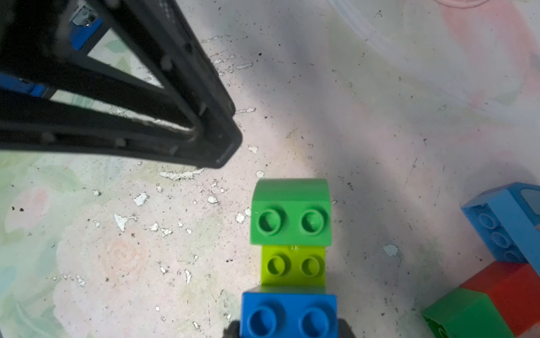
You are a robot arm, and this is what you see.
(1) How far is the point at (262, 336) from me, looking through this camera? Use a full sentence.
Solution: The z-distance from the camera to the point at (262, 336) is 0.077 m.
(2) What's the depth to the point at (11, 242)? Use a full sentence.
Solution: From where the picture was taken, the point at (11, 242) is about 0.237 m away.
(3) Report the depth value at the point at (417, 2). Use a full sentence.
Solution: Relative to the camera, the point at (417, 2) sits at a depth of 0.280 m.
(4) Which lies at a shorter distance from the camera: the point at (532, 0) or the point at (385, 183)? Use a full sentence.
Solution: For the point at (532, 0) versus the point at (385, 183), closer to the camera is the point at (385, 183).
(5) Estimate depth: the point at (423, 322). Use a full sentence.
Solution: The point at (423, 322) sits 0.197 m from the camera.
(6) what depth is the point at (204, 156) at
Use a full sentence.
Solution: The point at (204, 156) lies at roughly 0.082 m from the camera.
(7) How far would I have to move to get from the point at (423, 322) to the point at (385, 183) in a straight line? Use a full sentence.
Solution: distance from the point at (423, 322) to the point at (385, 183) is roughly 0.111 m
